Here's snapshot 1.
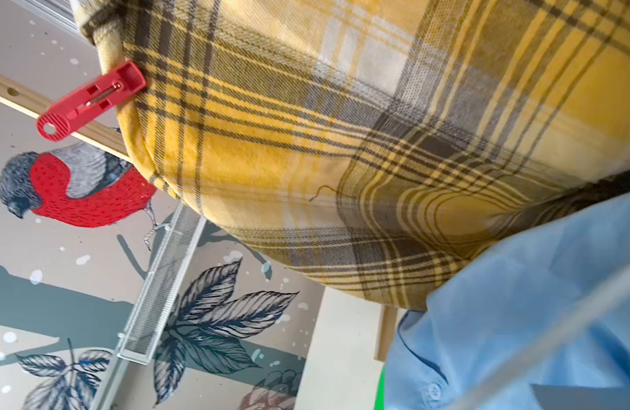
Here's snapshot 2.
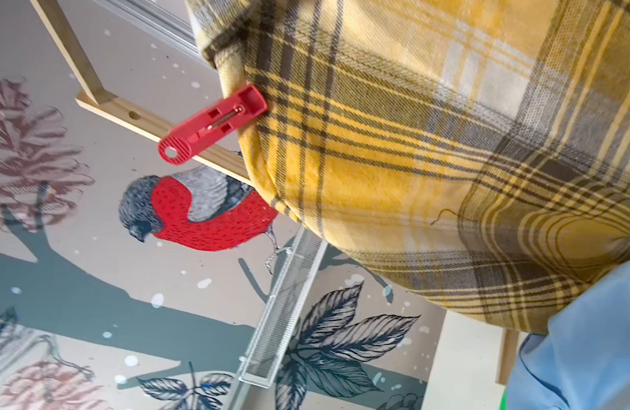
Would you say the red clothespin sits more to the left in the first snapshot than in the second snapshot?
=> yes
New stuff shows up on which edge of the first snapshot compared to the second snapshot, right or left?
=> right
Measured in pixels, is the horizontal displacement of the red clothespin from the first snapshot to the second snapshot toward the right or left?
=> right
